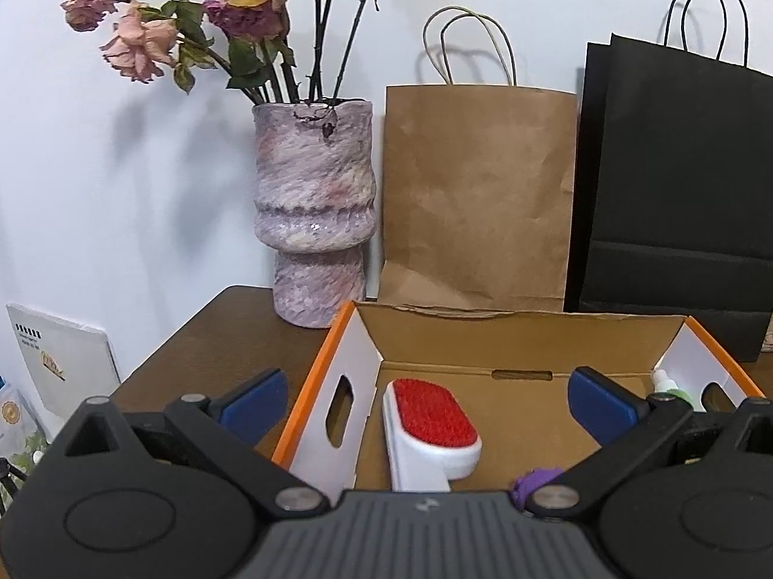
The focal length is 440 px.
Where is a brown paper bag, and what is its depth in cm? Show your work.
Pixel: (478, 163)
Edge pixels: (384, 153), (574, 163)
Size in the image = sqrt((574 - 384)^2 + (163 - 153)^2) = 190 px
Physical size: about 20.9 cm
Depth = focal length * physical size / size in the image = 440 * 20.9 / 190 = 48.4 cm
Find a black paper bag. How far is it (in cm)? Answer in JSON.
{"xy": [691, 147], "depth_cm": 36.8}
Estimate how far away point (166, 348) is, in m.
0.411
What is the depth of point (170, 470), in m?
0.059
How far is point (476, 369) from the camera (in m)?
0.413
